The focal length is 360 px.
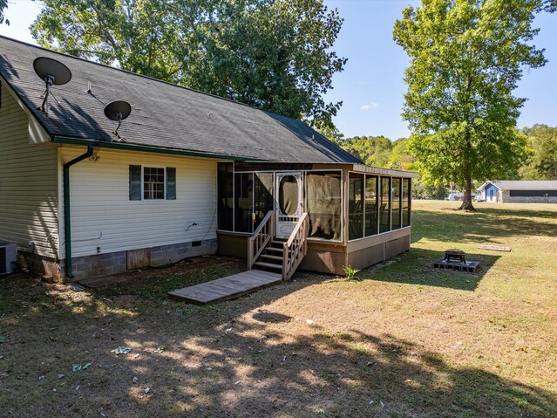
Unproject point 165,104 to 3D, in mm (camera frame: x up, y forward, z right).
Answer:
(3225, 11066, -3495)

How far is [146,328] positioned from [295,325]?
2159mm

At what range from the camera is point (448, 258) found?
9.61 metres

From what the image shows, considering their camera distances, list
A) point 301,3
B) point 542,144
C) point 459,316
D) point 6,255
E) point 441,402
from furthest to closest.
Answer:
point 542,144
point 301,3
point 6,255
point 459,316
point 441,402

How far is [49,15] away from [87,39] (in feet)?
8.57

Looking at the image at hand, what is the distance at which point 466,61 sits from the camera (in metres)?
23.6

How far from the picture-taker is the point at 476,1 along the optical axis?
82.6 ft

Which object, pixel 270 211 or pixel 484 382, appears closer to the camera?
pixel 484 382

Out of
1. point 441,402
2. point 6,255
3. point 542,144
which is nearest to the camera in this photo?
point 441,402

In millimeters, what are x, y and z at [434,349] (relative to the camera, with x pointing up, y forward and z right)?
(-1751, 4483, 1947)

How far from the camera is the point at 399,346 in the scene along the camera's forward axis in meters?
4.57

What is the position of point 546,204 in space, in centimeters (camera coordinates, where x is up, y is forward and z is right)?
(56, 4639, 3454)

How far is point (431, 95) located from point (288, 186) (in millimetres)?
21074

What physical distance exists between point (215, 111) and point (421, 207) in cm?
2698

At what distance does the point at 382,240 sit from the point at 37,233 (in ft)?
27.9

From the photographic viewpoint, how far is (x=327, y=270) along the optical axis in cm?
851

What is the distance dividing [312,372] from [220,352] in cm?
116

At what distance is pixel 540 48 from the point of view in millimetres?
23616

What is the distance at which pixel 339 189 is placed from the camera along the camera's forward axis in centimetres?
825

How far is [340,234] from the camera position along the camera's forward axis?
8.28 m

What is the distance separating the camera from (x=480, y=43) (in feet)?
77.6

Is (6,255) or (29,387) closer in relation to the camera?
(29,387)
